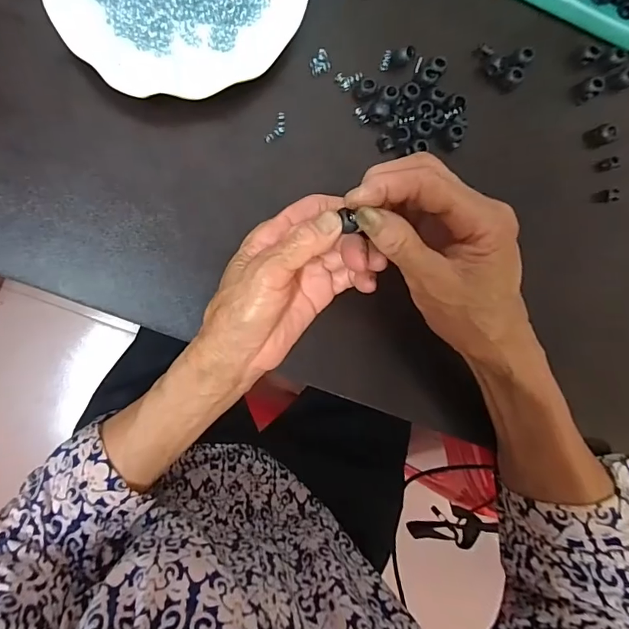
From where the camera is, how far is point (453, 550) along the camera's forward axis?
780 millimetres

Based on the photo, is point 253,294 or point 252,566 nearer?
point 253,294

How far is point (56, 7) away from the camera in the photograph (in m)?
0.250

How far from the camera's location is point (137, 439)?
284 mm

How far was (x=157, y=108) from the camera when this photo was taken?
284 millimetres

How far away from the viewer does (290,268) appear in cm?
25.2

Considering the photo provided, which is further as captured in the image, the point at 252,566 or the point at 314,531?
the point at 314,531

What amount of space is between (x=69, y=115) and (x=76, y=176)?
0.043 m

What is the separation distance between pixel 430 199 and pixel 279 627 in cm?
25.9

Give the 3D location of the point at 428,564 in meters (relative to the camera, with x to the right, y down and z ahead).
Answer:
(0.167, 0.393, 0.779)

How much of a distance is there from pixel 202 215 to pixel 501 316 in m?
0.202

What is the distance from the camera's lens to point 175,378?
0.895 feet

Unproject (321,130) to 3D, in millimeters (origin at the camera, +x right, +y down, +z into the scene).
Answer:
(2, -141, 321)

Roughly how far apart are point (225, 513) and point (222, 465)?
0.173ft

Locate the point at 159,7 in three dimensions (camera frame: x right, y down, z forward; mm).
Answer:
(-113, -223, 277)

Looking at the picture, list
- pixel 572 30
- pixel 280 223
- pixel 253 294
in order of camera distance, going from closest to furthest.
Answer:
pixel 253 294
pixel 280 223
pixel 572 30

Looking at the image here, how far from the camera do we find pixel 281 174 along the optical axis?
31.5cm

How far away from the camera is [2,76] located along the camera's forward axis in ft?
0.853

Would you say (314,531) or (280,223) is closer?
(280,223)

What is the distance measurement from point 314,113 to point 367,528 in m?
0.475

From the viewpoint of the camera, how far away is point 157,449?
0.287 m

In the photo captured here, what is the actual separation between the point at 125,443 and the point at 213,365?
88mm

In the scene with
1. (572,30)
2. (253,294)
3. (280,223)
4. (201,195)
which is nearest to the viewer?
(253,294)
